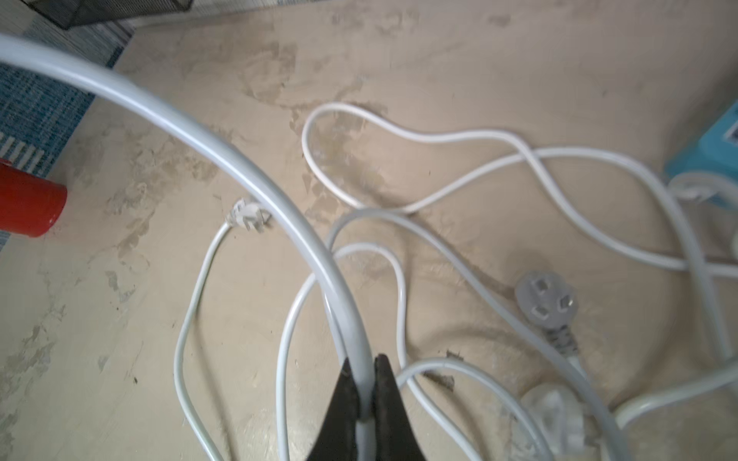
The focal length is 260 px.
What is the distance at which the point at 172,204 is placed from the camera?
35.4 cm

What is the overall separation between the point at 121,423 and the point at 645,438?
0.447 meters

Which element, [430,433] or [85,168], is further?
[85,168]

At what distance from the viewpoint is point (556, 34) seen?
25.9 cm

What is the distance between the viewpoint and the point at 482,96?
0.263 metres

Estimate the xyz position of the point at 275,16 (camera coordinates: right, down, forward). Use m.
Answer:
(-0.146, -0.320, 0.421)

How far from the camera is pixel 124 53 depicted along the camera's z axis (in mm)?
559

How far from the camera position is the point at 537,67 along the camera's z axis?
25.4 cm

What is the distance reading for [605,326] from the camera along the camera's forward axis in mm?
179

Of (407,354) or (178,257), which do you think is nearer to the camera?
(407,354)

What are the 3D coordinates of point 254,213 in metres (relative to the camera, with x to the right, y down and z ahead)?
(-0.118, -0.015, 0.278)

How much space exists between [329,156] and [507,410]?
0.875ft

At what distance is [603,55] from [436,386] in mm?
311

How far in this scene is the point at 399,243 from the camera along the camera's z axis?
0.241 m

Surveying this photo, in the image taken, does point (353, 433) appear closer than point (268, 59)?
Yes

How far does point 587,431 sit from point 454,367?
0.279 ft

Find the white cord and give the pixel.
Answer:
(224,155)

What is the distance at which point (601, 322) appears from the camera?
18.1 cm
